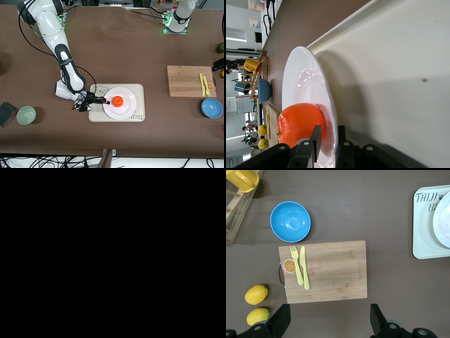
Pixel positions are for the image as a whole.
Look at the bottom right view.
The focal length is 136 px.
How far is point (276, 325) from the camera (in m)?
0.118
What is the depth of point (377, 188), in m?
0.489
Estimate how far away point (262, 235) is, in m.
0.510
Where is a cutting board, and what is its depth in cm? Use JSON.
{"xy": [327, 271], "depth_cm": 52.9}
